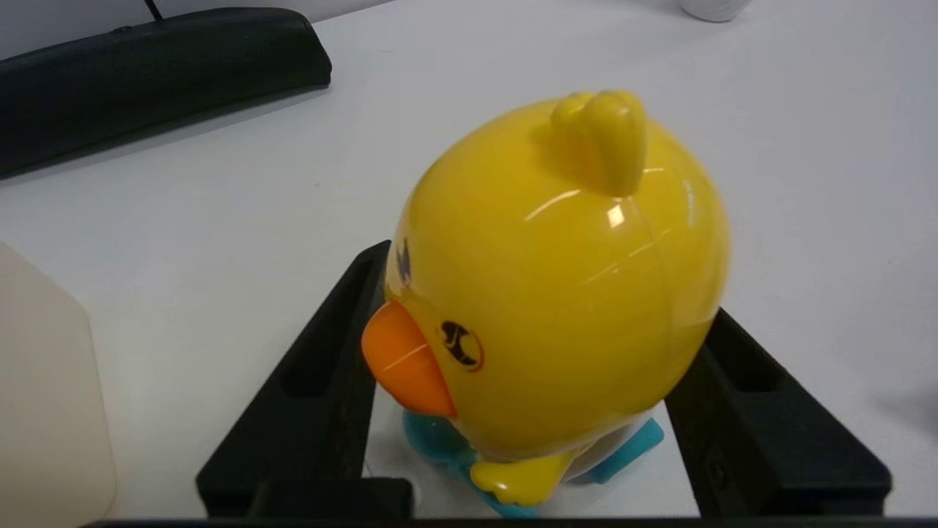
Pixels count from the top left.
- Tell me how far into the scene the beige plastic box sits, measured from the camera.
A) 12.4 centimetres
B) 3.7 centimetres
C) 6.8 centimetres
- A
